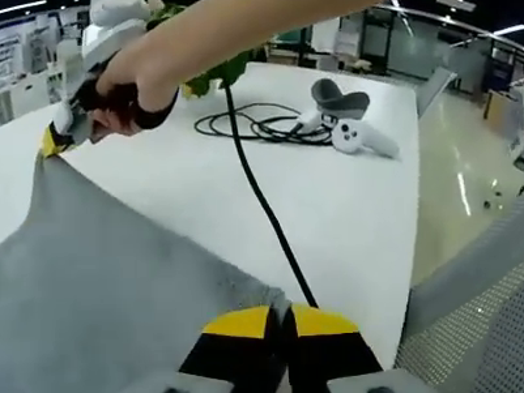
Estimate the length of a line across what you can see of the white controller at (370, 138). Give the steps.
True span ≈ 12.0 cm
Edge pixels: (332, 135), (392, 140)
Span in pixels = √((392 − 332)² + (140 − 135)²) = 60 px
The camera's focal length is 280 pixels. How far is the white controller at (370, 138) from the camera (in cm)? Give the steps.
Depth = focal length × true span ÷ span in pixels = 280 × 12.0 ÷ 60 = 56.0 cm
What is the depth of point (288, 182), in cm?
41.0
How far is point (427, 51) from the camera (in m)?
5.225
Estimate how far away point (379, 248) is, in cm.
30.0
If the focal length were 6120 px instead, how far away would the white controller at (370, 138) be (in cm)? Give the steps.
Depth = focal length × true span ÷ span in pixels = 6120 × 12.0 ÷ 60 = 1224.0 cm
